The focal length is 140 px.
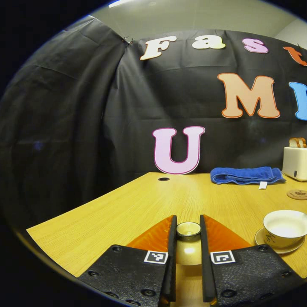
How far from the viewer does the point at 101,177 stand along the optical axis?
0.79 m

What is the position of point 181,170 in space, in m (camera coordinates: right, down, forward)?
(0.150, 0.102, 0.727)

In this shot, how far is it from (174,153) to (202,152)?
165 millimetres

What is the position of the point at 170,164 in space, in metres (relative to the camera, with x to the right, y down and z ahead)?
(0.096, 0.072, 0.762)

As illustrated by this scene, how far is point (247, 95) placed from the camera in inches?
21.24

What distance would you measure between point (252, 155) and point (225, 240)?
681 mm

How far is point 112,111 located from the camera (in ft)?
2.63

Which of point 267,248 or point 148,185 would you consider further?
point 148,185

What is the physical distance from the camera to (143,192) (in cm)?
44.8

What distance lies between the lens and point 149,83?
811mm

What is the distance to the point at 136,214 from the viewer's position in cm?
28.6

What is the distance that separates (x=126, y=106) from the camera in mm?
836

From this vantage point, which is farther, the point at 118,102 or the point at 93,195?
the point at 118,102

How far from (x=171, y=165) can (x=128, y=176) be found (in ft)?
0.92

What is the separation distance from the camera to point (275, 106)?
0.48 metres

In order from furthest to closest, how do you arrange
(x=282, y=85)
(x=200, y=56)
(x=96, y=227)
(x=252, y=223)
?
(x=200, y=56) → (x=282, y=85) → (x=96, y=227) → (x=252, y=223)

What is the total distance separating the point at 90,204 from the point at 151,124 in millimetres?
625
